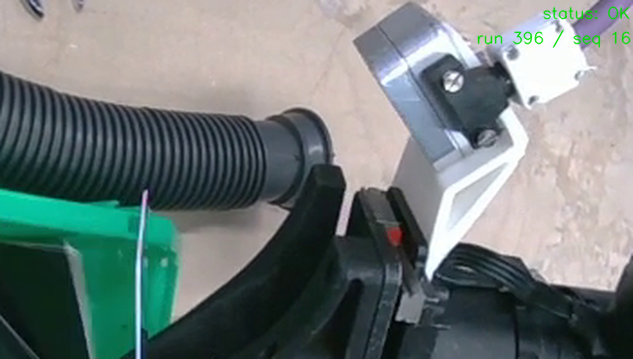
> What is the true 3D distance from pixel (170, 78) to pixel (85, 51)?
4.9 cm
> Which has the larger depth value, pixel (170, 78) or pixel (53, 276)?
Pixel (170, 78) is further away.
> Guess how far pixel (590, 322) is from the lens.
Around 25.9 cm.
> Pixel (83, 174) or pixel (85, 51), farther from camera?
The more distant is pixel (85, 51).
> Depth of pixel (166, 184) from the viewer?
I'd estimate 34.0 cm.
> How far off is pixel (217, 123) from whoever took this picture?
Somewhere near 36.3 cm.
